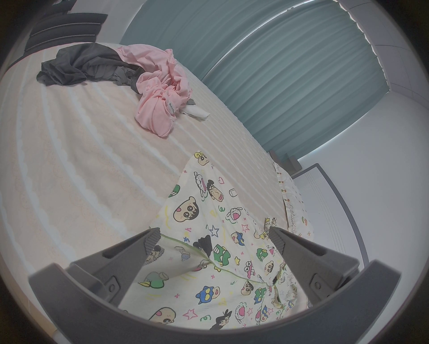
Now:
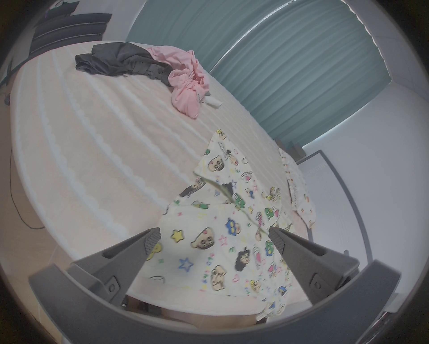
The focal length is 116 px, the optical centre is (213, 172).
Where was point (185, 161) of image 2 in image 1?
[137, 211]
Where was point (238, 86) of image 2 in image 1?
[232, 95]
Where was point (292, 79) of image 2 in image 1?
[288, 88]
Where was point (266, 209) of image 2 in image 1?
[258, 251]
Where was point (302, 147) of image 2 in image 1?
[298, 160]
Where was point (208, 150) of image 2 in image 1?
[177, 187]
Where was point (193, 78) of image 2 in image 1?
[168, 83]
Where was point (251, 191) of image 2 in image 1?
[239, 234]
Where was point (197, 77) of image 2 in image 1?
[174, 81]
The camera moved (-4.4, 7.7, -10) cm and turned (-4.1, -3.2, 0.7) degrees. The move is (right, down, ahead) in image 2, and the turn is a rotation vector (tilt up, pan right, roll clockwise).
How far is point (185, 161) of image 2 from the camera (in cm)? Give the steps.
Match in image 1: (137, 211)
Lens distortion: too large to triangulate
Depth by eye ≈ 26.6 cm
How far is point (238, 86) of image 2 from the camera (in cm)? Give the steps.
Match in image 1: (232, 95)
Lens distortion: too large to triangulate
Depth by eye ≈ 122.1 cm
